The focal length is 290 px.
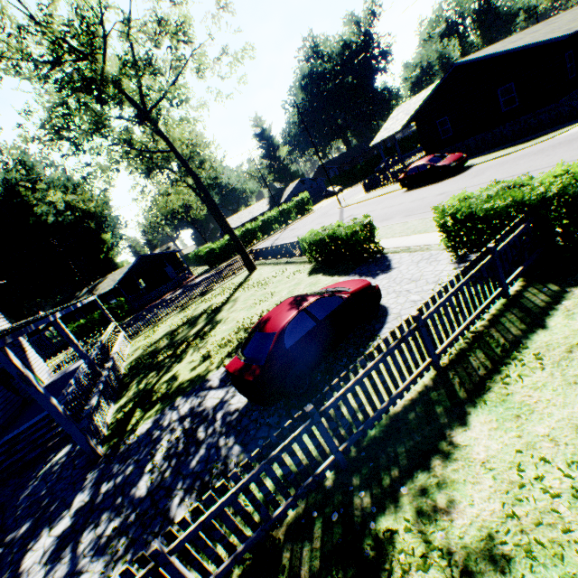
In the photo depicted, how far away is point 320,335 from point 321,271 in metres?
8.12

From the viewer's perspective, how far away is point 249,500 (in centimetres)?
404

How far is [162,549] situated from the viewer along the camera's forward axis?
3.51 meters

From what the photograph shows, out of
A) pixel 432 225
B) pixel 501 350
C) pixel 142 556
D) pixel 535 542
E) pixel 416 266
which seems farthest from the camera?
pixel 432 225

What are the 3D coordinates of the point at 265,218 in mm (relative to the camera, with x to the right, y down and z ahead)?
(-3737, -11070, 45125)

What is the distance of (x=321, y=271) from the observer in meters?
14.9

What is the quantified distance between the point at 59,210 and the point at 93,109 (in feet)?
138

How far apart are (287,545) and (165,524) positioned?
2749 mm

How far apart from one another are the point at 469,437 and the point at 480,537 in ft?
4.09

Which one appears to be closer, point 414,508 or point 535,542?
point 535,542

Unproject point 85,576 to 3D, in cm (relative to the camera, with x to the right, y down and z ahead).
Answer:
(-366, 517, 519)

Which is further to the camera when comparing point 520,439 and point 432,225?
point 432,225

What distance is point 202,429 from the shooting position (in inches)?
295

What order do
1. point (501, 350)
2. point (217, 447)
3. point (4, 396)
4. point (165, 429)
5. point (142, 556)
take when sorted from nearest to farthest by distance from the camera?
point (142, 556) → point (501, 350) → point (217, 447) → point (165, 429) → point (4, 396)

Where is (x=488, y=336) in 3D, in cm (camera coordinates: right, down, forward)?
(384, 91, 557)

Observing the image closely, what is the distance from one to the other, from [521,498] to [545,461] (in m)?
0.58

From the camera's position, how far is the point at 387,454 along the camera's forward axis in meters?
4.49

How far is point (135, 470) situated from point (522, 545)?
311 inches

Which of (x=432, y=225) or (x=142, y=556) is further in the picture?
(x=432, y=225)

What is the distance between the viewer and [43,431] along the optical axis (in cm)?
1134

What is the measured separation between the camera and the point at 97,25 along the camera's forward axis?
15.6 m

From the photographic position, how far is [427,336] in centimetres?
527

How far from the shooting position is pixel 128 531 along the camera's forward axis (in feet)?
18.4
